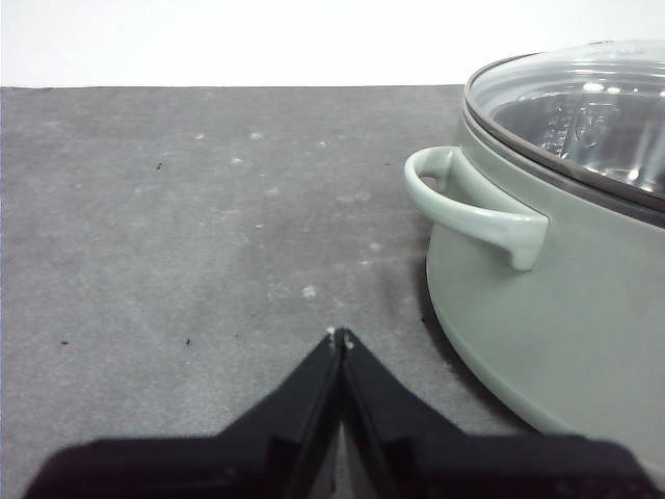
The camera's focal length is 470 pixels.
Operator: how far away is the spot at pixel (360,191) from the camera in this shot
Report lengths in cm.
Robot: Approximately 44.3cm.
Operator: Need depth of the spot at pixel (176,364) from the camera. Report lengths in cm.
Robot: Approximately 26.6cm.
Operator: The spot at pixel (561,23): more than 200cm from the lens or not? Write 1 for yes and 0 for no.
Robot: 0
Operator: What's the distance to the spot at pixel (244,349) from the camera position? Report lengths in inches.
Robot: Approximately 10.9in.
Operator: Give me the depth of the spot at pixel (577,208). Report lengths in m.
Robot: Approximately 0.166m.
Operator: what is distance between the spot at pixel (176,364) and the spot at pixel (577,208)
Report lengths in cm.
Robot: Approximately 21.6cm.
